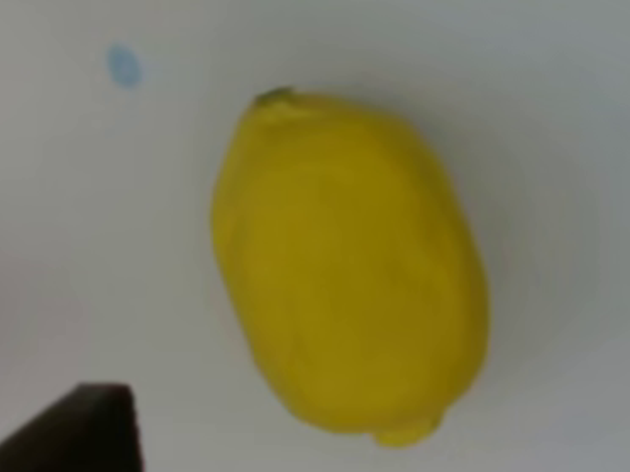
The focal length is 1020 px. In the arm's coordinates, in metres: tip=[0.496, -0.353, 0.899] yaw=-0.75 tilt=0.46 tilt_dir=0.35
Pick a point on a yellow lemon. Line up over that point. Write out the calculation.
Yellow lemon: pixel (349, 266)
Spot straight below the gripper: (380, 317)
Gap right in the picture: about -0.007 m
Gap up in the picture: about 0.012 m
Picture right, in the arm's axes = (cos(yaw), sin(yaw)) = (cos(-0.75), sin(-0.75)) = (0.732, -0.682)
Picture up, in the arm's axes = (-sin(yaw), cos(yaw)) = (0.682, 0.732)
Move = gap right * picture right + gap up * picture up = -0.007 * (0.732, -0.682) + 0.012 * (0.682, 0.732) = (0.003, 0.014) m
Goal = tip + move = (0.496, -0.353) + (0.003, 0.014) = (0.499, -0.339) m
Distance to move = sqrt(0.003^2 + 0.014^2) = 0.014 m
Lined up before moving (within 0.02 m)? 0.014 < 0.02, so yes
